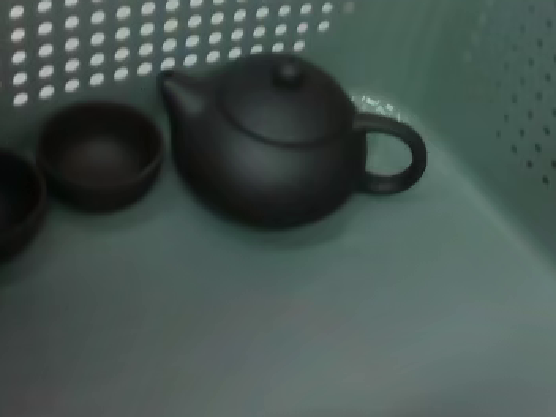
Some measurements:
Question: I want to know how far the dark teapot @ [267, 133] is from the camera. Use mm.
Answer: Estimated at 381 mm.

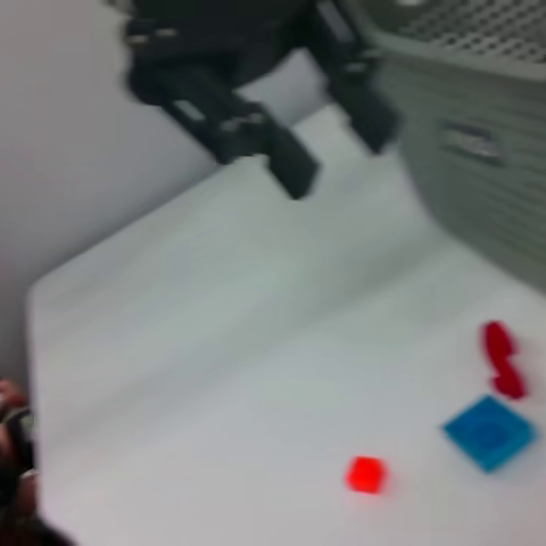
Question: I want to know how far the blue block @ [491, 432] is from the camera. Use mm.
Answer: Estimated at 338 mm.

